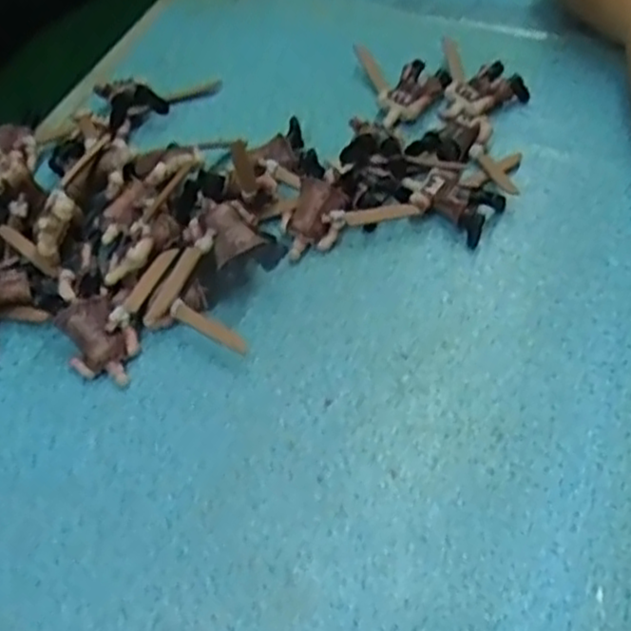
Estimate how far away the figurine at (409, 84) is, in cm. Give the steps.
Edges: (368, 78), (451, 78)
True size ~ 5.6 cm
Size in the image = 451 - 368 = 83 px
Focal length ~ 740 px
Depth = focal length * true size / size in the image = 740 * 5.6 / 83 = 49.9 cm
